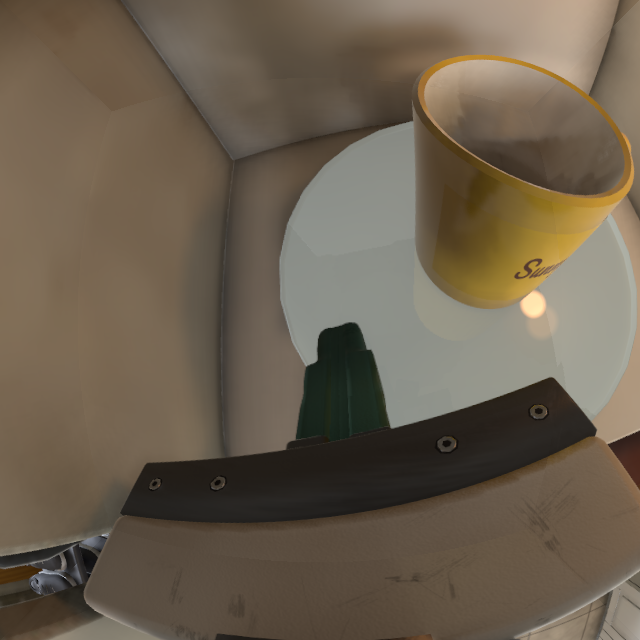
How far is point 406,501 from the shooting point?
0.148 ft

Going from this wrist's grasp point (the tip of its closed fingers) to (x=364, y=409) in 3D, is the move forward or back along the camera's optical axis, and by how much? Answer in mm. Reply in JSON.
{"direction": "back", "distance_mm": 63}

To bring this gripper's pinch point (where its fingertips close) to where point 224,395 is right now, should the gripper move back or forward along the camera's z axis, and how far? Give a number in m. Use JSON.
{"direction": "forward", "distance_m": 0.025}

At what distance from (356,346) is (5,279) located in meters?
0.131

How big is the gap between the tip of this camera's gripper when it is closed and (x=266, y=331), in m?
0.053

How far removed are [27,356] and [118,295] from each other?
0.050 metres

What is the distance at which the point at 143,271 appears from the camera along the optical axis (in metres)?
0.126

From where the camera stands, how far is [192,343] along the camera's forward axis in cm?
15.8

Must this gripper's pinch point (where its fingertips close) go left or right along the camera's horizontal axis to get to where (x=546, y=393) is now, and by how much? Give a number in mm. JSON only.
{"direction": "right", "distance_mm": 37}

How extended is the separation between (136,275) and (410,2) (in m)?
0.217

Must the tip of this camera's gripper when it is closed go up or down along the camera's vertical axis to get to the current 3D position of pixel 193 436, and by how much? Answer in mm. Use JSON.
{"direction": "down", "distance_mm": 49}

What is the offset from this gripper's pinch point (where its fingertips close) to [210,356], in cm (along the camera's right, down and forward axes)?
(-7.6, 1.0, 2.3)

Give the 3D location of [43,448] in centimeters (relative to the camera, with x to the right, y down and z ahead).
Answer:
(-8.6, 4.0, 6.2)

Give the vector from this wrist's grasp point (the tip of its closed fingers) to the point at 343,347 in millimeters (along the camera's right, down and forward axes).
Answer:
(-2, 0, -25)

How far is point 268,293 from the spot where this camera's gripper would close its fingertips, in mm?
64

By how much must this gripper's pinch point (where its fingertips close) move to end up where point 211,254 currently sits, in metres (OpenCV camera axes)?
(-0.083, -0.054, 0.039)

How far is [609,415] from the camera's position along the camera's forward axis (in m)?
0.117

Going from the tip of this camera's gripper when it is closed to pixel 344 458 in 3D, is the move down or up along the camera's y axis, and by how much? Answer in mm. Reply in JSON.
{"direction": "down", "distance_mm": 17}

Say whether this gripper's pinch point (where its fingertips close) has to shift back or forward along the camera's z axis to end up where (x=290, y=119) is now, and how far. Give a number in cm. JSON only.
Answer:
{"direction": "forward", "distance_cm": 4.9}

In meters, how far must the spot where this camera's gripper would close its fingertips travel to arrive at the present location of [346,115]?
0.175
